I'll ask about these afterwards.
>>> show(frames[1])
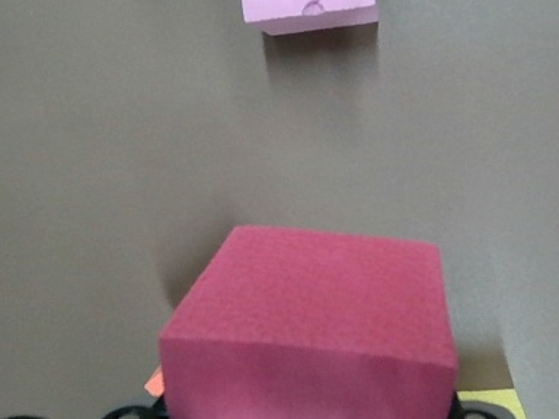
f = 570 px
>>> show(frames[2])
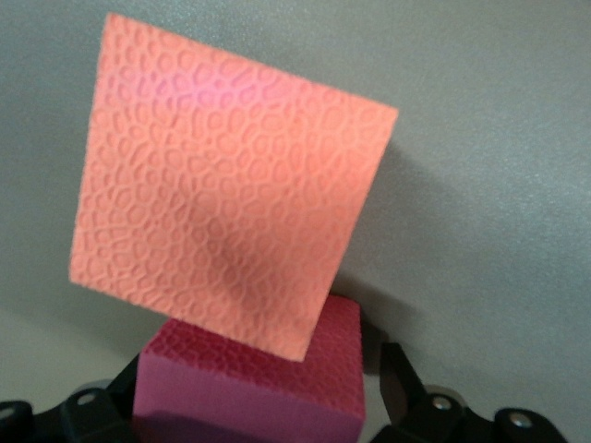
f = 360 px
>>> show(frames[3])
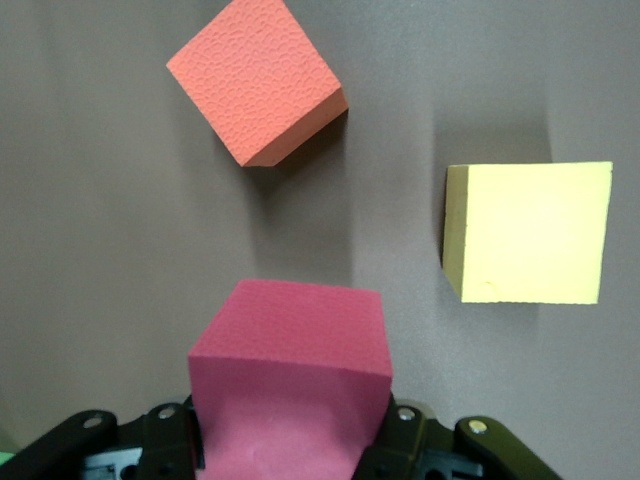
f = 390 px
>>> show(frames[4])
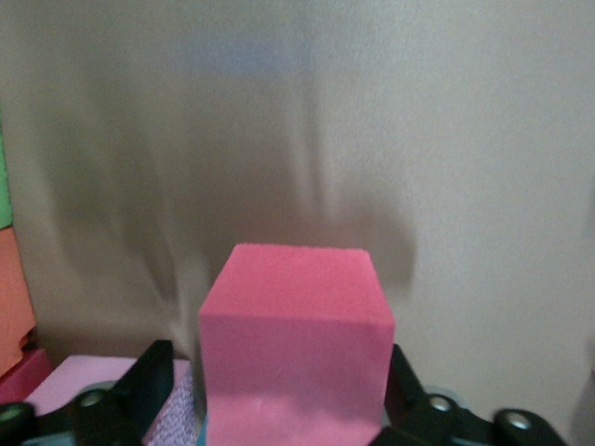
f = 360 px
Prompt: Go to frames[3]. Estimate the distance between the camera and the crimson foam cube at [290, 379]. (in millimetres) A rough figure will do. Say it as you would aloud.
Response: One hundred eight millimetres

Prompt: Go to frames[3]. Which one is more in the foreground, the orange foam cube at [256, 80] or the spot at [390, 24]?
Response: The orange foam cube at [256, 80]

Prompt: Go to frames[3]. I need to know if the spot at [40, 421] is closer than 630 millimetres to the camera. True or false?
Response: True

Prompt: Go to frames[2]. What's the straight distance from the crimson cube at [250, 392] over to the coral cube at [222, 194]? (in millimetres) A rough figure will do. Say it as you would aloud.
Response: Fifty-one millimetres

